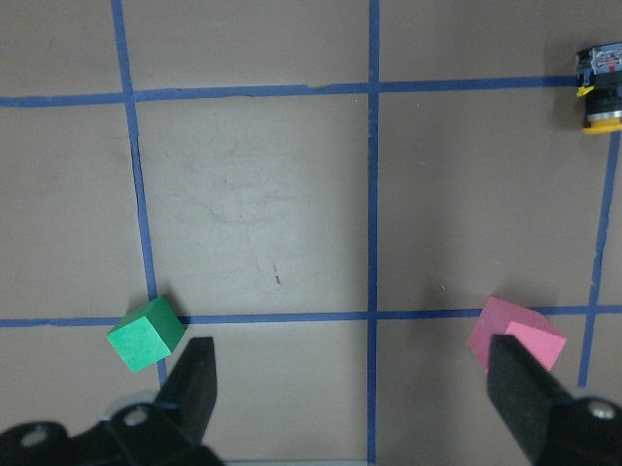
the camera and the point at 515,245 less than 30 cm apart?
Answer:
No
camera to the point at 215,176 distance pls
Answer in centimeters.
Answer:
Approximately 46.1 cm
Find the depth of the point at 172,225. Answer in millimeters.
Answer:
Approximately 475 mm
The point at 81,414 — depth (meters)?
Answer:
Approximately 0.536 m
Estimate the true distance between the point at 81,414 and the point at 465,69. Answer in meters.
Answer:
Approximately 0.570 m
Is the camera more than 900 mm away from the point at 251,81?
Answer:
No
